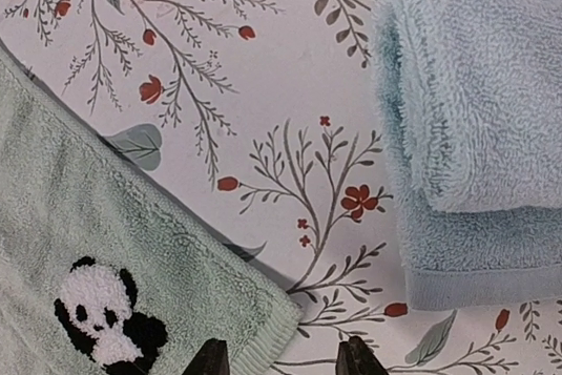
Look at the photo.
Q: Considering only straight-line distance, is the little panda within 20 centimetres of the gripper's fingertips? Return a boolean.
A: True
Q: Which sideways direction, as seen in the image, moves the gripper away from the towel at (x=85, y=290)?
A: Right
